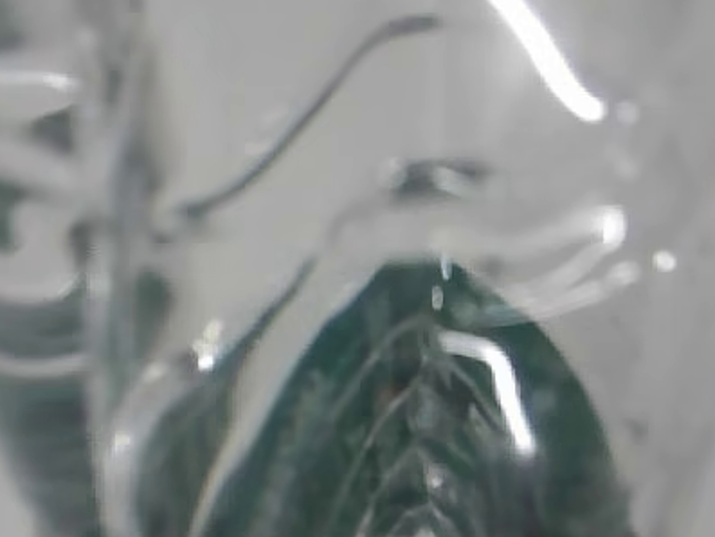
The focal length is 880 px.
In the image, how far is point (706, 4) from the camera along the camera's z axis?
360mm

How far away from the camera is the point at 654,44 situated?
36.3 cm

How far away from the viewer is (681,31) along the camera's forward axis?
0.362 metres

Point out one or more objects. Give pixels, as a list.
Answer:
- Nongfu Spring water bottle (344, 346)

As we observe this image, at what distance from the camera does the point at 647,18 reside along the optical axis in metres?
0.363
